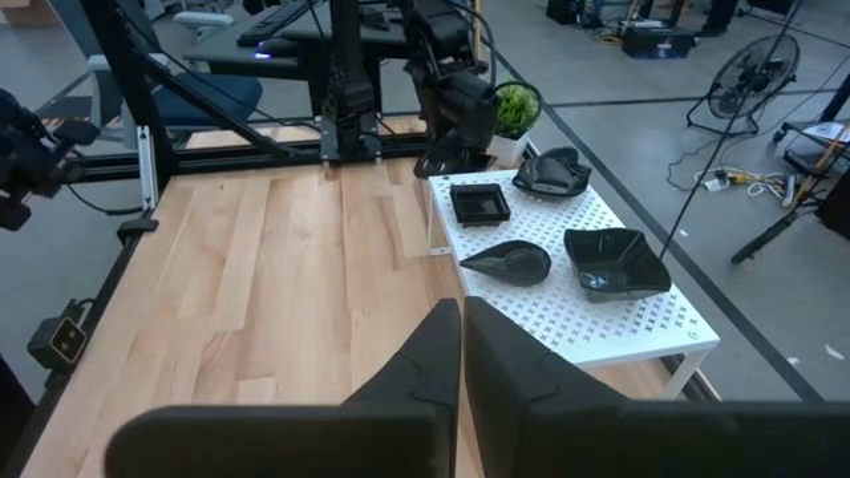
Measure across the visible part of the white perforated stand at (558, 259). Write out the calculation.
Actual span ≈ 37.6 cm
Opposite edges: (433, 176), (703, 356)
Span in pixels = √((703 − 433)² + (356 − 176)²) = 324 px
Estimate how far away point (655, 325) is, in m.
0.410
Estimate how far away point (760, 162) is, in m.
2.658
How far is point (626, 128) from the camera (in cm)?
296.0
